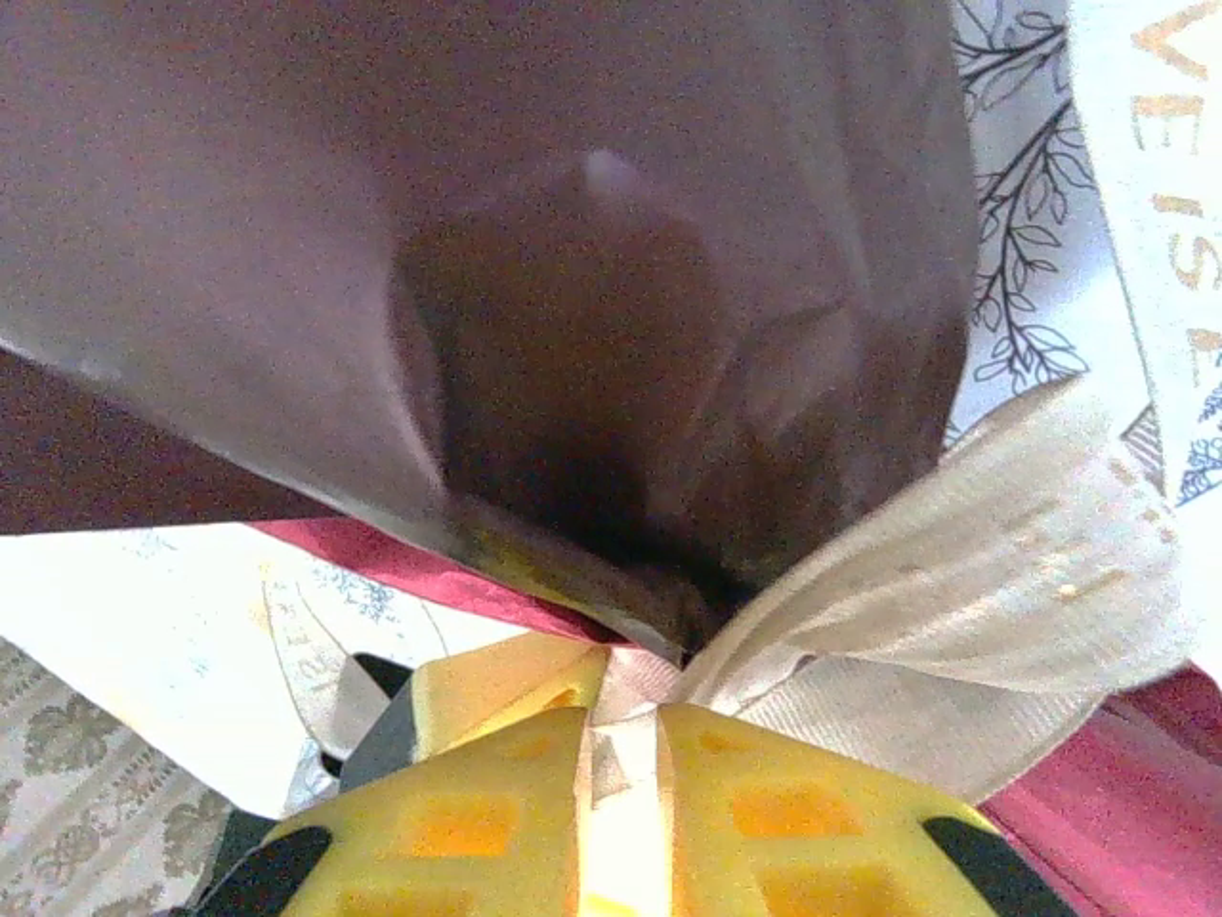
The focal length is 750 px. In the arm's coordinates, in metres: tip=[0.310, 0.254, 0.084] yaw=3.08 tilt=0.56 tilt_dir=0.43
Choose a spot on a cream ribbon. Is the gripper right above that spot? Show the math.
Cream ribbon: pixel (955, 593)
Where the gripper would land: (669, 666)
Offset right in the picture ≈ 0.031 m
Offset up in the picture ≈ 0.011 m
Picture right, in the arm's axes = (cos(yaw), sin(yaw)) = (cos(3.08), sin(3.08)) = (-0.998, 0.062)
Picture up, in the arm's axes = (-sin(yaw), cos(yaw)) = (-0.062, -0.998)
Move = offset right × picture right + offset up × picture up = 0.031 × (-0.998, 0.062) + 0.011 × (-0.062, -0.998) = (-0.032, -0.009) m
Goal = tip + move = (0.310, 0.254) + (-0.032, -0.009) = (0.278, 0.245) m
Distance to move = √((-0.032)² + (-0.009)²) = 0.033 m
Lined up (within 0.02 m)? 0.033 ≥ 0.02, so no
